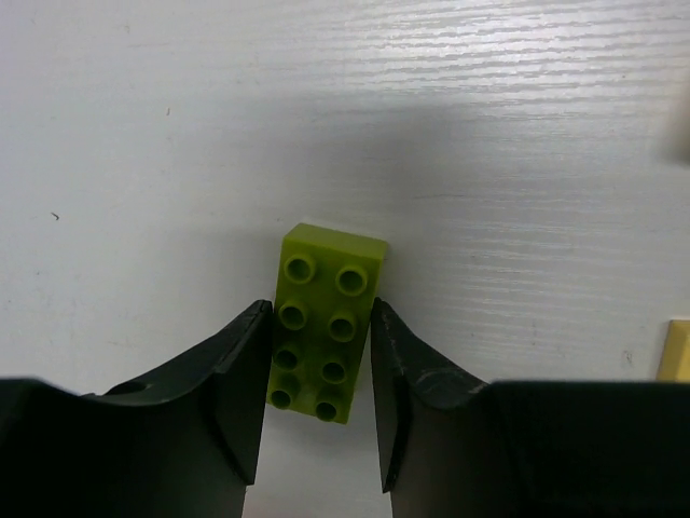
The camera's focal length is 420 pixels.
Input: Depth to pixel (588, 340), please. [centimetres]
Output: 14.0cm
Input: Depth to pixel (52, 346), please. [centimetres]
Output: 18.8cm
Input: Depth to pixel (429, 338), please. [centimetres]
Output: 15.1cm
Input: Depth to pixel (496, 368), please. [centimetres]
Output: 15.0cm
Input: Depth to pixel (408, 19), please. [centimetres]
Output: 12.1cm
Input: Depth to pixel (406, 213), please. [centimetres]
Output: 13.9cm
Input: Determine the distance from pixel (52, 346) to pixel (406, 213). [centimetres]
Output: 16.8cm
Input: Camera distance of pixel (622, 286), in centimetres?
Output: 13.3cm
